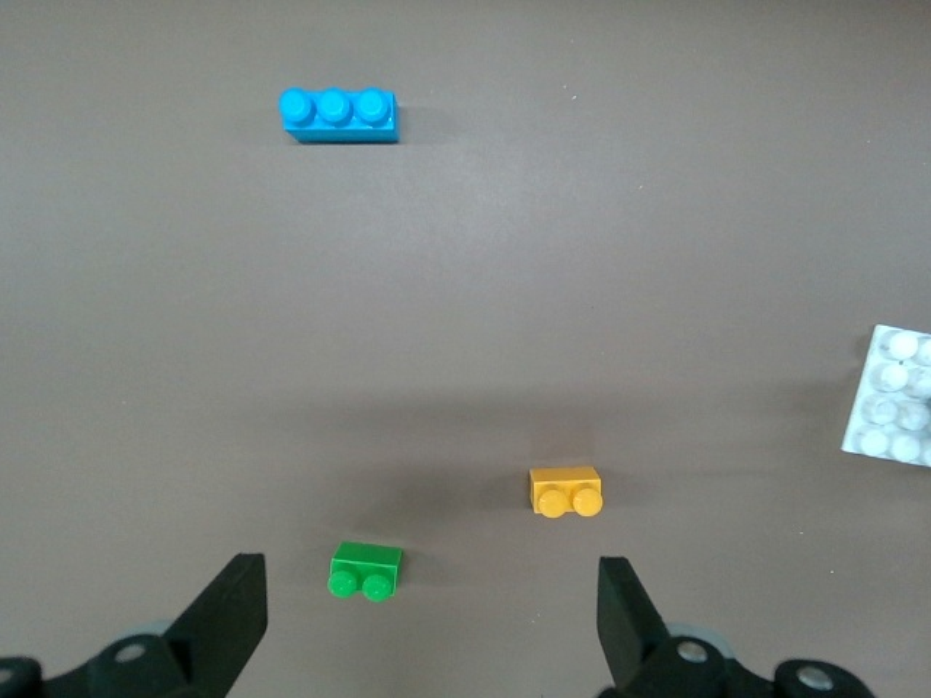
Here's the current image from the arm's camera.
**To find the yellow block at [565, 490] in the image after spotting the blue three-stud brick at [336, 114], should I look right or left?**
right

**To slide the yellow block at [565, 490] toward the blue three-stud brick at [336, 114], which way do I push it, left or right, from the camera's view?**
left

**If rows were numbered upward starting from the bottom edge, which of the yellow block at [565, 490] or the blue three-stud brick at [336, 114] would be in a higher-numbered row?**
the blue three-stud brick

